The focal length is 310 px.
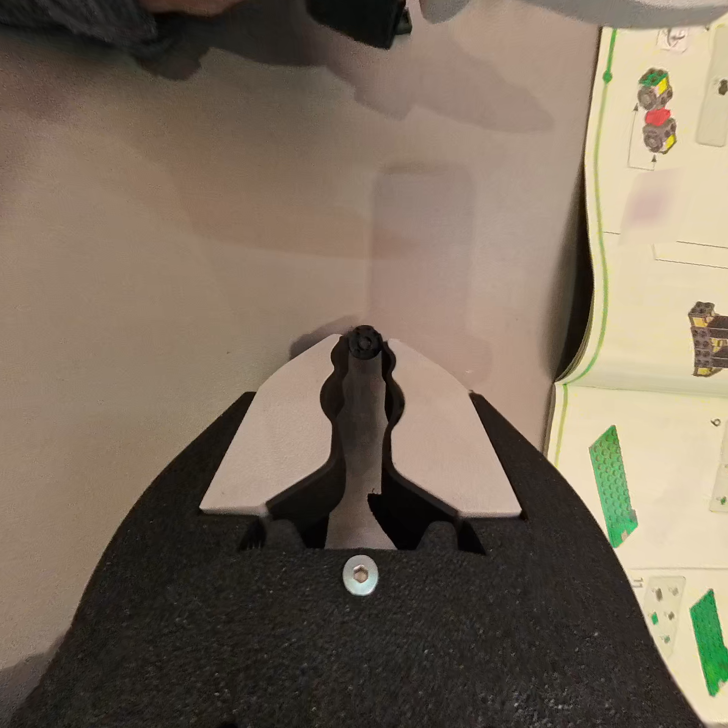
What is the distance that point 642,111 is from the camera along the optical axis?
0.492 ft

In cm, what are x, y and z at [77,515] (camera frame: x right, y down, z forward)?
(-13.5, 7.1, 14.4)

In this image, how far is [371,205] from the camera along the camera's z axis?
14.4cm

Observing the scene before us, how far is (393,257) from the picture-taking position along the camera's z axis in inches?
5.78

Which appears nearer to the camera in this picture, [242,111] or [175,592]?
[175,592]

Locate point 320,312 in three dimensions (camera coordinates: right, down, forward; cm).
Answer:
(-2.1, -2.5, 14.6)

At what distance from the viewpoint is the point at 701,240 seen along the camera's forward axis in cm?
15.2

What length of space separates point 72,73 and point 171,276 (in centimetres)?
8.8

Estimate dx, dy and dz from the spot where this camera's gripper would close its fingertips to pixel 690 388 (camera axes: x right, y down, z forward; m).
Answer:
(0.173, 0.023, 0.018)

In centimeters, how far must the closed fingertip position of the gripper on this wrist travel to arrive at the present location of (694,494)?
20.6

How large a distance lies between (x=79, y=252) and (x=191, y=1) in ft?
0.34

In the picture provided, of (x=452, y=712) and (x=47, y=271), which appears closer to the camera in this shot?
(x=452, y=712)

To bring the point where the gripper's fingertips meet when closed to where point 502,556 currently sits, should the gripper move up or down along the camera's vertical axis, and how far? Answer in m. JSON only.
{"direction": "down", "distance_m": 0.044}

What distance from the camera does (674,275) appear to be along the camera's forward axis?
0.480ft

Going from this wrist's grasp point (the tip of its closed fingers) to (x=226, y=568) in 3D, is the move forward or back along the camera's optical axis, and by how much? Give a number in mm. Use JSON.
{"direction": "back", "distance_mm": 94}

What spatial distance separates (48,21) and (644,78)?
25.8 centimetres

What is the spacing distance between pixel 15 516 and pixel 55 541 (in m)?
0.02

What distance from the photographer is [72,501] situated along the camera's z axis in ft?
0.47

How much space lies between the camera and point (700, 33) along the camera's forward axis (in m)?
0.15

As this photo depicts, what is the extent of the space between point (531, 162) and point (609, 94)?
0.05 meters

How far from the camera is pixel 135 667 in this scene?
4.0 cm

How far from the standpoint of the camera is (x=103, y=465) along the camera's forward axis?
0.469 ft

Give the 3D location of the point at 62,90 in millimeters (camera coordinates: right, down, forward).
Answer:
(-125, -113, 127)

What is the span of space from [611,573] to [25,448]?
8.45 inches

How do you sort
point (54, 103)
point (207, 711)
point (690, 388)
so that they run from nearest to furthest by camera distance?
point (207, 711), point (54, 103), point (690, 388)

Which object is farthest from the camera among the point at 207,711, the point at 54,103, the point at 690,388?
the point at 690,388

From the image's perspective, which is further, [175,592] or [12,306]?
[12,306]
